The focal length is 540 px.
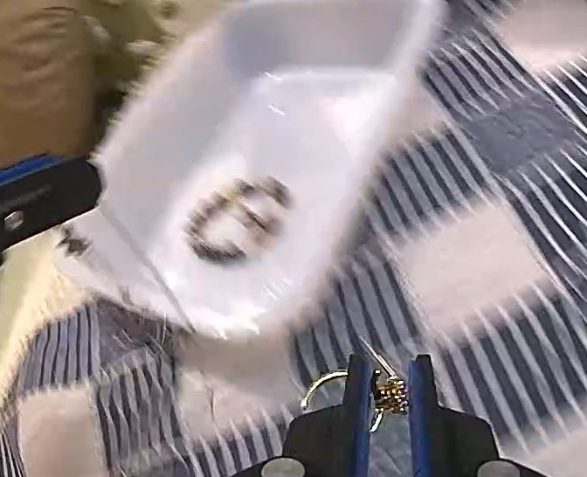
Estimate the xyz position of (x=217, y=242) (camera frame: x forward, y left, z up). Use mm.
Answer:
(381, 54, -3)

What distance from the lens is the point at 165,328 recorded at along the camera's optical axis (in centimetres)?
35.9

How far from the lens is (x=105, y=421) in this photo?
33.7cm

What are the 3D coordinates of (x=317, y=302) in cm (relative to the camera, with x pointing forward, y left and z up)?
(32.1, -1.4, -3.8)

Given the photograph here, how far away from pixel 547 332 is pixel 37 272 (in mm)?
418

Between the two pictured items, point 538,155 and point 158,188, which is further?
point 158,188

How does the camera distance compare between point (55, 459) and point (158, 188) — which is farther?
point (158, 188)

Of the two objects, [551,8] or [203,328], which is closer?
[203,328]

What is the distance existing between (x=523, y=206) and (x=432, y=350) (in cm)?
10.4

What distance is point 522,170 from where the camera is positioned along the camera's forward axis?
12.30 inches

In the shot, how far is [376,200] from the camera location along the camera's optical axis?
34.7cm

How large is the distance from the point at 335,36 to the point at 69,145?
25.1cm

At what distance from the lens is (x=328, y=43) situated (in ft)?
1.401

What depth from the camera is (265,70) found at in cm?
47.2

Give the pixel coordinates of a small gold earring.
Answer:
(392, 393)

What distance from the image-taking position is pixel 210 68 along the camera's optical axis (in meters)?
0.440

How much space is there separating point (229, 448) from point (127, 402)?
8.8 cm

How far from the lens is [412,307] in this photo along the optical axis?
295 mm
